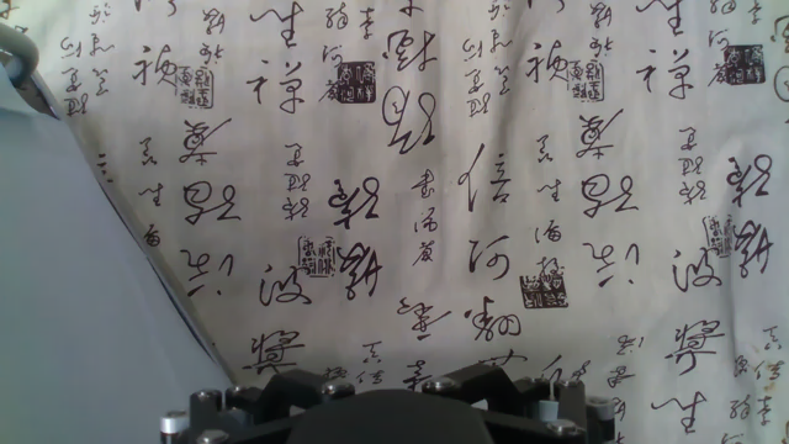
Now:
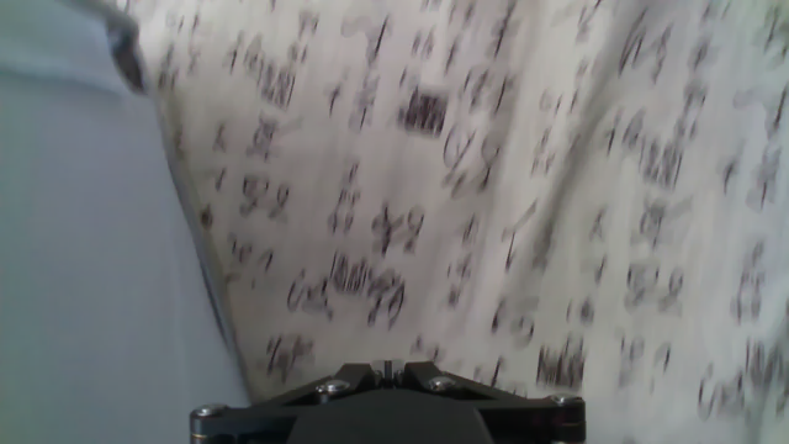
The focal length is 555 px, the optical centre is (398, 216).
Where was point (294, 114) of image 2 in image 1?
[220, 111]
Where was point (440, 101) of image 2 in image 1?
[368, 66]
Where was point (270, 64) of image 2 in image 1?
[184, 66]
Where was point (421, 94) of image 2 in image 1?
[346, 63]
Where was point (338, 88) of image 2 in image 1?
[261, 74]
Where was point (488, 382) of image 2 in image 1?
[480, 324]
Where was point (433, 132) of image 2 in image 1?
[367, 98]
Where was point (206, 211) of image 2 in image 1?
[151, 232]
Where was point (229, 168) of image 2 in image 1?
[165, 180]
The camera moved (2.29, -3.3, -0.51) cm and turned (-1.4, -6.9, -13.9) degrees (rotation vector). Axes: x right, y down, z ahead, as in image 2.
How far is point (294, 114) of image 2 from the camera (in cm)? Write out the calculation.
Match in image 1: (220, 111)
Lens distortion: small
Without the rotation = (220, 111) rotated by (1.4, 6.9, 13.9) degrees = (321, 69)
Shift in y = 69 − 114 = -45 px
Pixels from centre = 69 − 216 = -147 px
Depth = (focal length × move down − pixels from centre × move ahead) ÷ shift = (555 × (-3.3) − (-147) × (-0.51)) ÷ (-45) = (-1831.5 − 74.97) ÷ (-45) = -1906.47 ÷ (-45) = 42.4 cm
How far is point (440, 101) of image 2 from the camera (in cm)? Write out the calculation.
Match in image 1: (368, 66)
Lens distortion: small
Without the rotation = (368, 66) rotated by (1.4, 6.9, 13.9) degrees = (473, 56)
Shift in y = 56 − 101 = -45 px
Pixels from centre = 56 − 216 = -160 px
Depth = (focal length × move down − pixels from centre × move ahead) ÷ shift = (555 × (-3.3) − (-160) × (-0.51)) ÷ (-45) = (-1831.5 − 81.6) ÷ (-45) = -1913.1 ÷ (-45) = 42.5 cm
